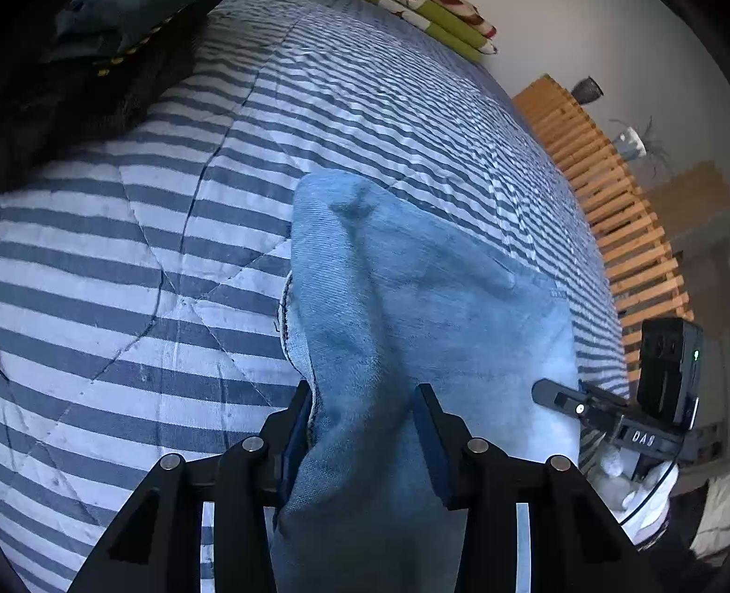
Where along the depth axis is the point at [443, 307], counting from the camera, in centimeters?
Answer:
15.9 cm
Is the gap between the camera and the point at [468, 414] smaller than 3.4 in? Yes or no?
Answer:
no
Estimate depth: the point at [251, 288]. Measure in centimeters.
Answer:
14.0 cm
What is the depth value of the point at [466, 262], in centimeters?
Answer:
18.2 cm
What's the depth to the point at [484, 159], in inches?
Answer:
13.6 in
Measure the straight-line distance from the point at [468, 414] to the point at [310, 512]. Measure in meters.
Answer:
0.098 m
